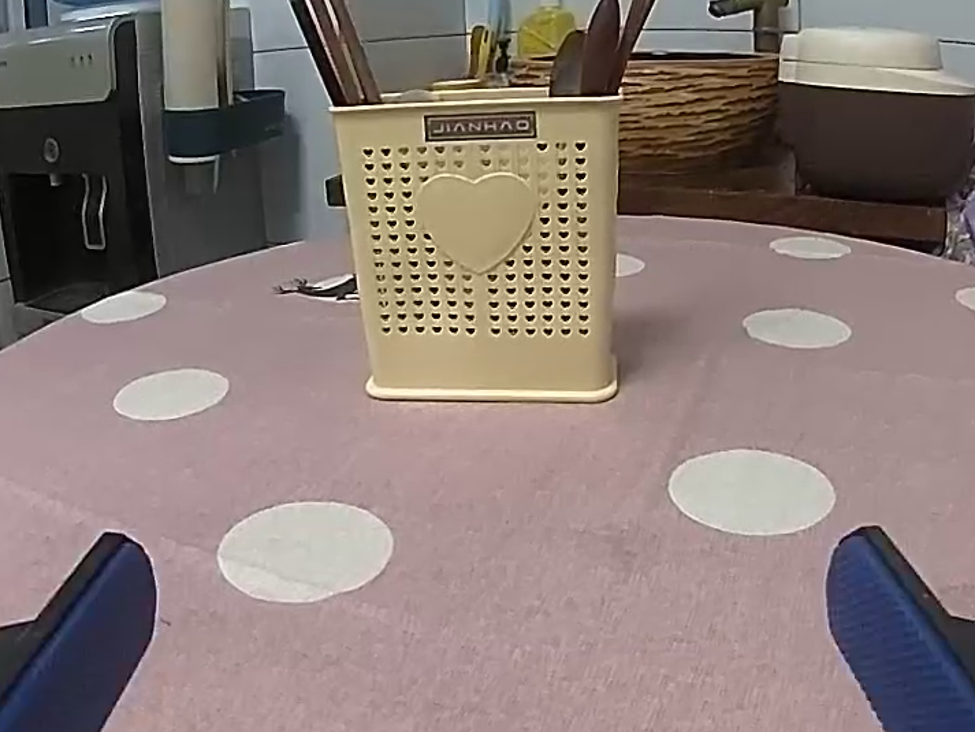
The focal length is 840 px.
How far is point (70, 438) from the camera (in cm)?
40.5
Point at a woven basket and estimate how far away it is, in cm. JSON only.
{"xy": [696, 108], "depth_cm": 96.2}
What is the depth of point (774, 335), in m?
0.501
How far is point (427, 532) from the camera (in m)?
0.322
